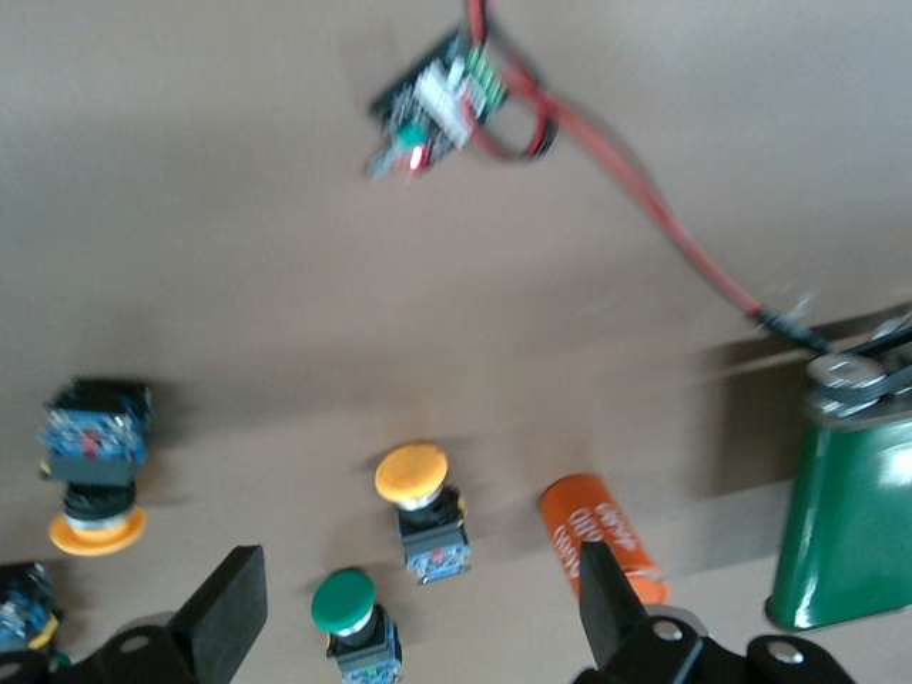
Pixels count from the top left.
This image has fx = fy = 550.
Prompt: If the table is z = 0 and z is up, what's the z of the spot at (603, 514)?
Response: 0.035 m.

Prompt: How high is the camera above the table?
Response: 0.255 m.

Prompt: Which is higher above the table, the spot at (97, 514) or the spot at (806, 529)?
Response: The spot at (806, 529).

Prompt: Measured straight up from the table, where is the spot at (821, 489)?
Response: 0.066 m.

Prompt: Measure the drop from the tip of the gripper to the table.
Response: 0.134 m.

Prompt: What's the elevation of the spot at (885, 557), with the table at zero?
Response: 0.070 m.

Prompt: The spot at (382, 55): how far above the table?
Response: 0.000 m.

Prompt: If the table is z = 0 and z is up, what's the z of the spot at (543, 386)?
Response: 0.000 m.

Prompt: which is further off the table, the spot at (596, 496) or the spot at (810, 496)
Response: The spot at (810, 496).

